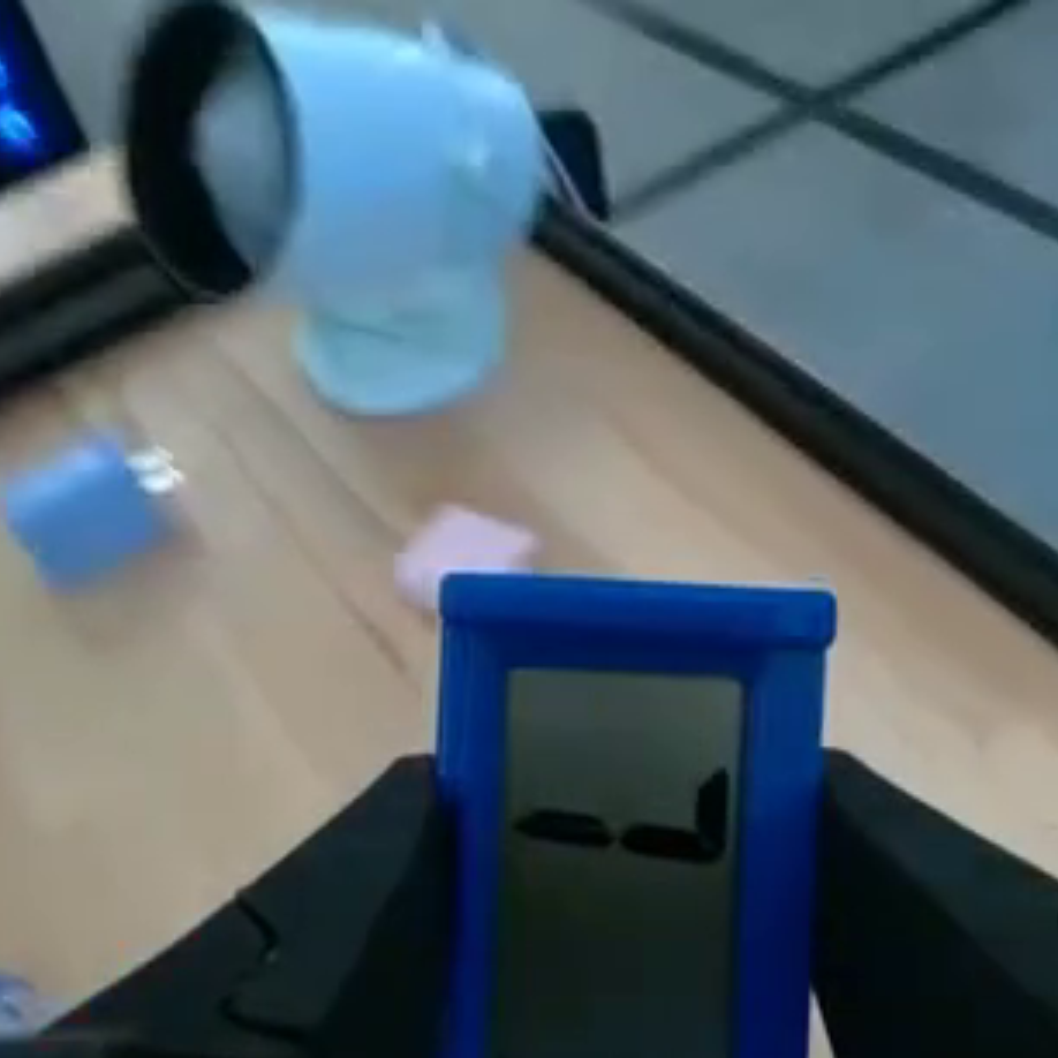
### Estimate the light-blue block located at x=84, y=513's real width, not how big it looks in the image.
5 cm

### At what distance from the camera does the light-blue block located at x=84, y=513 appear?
47 cm

